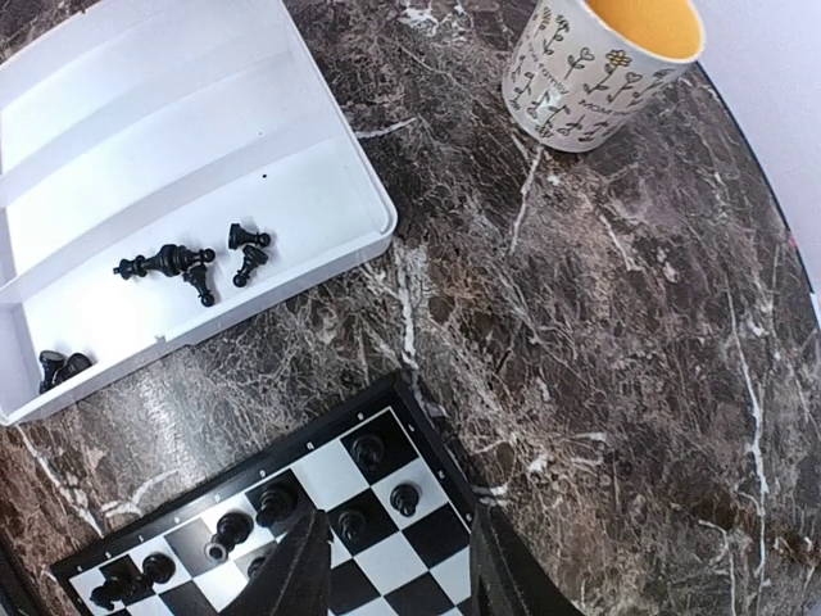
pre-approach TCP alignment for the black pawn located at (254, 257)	Left by 81 mm / up by 12 mm.
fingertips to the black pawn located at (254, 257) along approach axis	163 mm.
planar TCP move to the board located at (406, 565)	Right by 4 mm / down by 140 mm.
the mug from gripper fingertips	217 mm.
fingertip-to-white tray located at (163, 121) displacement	Left by 161 mm / up by 94 mm / forward by 219 mm.
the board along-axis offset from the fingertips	76 mm.
